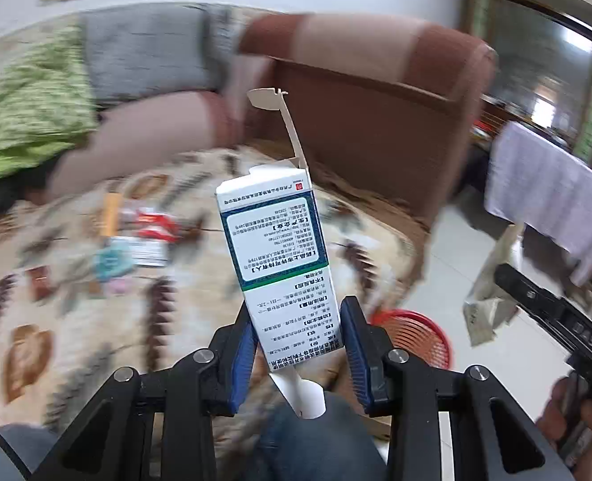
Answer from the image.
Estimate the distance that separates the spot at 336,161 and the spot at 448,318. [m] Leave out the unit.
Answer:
0.771
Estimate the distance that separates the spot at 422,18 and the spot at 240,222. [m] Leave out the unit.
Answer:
2.865
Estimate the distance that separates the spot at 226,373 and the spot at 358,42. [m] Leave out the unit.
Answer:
0.811
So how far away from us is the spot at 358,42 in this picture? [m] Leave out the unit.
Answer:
0.600
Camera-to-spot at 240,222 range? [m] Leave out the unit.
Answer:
0.093
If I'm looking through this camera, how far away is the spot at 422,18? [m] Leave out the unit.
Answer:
1.712
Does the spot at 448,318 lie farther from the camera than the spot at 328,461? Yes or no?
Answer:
Yes.
